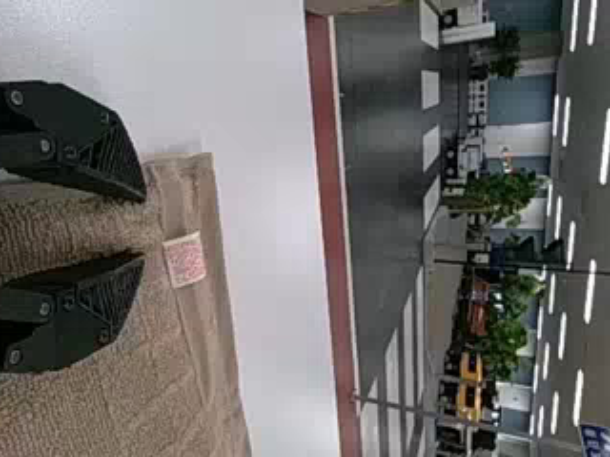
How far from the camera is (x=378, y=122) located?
12.679 ft

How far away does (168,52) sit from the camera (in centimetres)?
22.5

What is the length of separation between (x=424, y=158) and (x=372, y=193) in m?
3.029

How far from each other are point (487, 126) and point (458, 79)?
11.326ft

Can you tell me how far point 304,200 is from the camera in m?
0.391

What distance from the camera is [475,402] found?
745.8 cm

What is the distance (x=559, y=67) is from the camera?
1183.8 centimetres

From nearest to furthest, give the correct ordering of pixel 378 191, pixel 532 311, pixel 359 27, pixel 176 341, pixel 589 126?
1. pixel 176 341
2. pixel 359 27
3. pixel 378 191
4. pixel 589 126
5. pixel 532 311

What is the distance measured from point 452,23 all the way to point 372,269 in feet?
20.154

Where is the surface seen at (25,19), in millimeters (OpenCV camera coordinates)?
(-109, -82, 154)

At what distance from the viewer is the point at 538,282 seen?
467.77 inches

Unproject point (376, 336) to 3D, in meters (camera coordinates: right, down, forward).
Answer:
(0.683, 1.039, 4.024)

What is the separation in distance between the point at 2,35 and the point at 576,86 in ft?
38.742

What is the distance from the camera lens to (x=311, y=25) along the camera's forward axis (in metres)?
2.377

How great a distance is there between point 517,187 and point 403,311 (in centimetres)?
475.9

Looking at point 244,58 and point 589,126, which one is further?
point 589,126

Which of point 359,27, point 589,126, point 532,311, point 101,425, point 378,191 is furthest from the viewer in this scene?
point 532,311

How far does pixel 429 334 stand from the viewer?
6998 mm

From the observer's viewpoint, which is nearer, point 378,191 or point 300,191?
point 300,191

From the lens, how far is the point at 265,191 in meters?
0.327

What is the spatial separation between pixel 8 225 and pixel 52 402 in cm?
7.5

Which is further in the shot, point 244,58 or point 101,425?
point 244,58

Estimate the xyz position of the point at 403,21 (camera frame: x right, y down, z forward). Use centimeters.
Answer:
(112.9, -239.5, 480.0)
